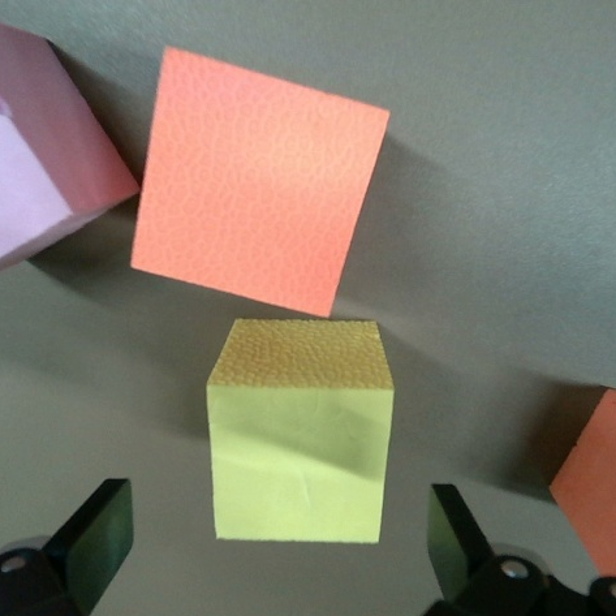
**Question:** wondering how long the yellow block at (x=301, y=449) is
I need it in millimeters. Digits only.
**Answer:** 83

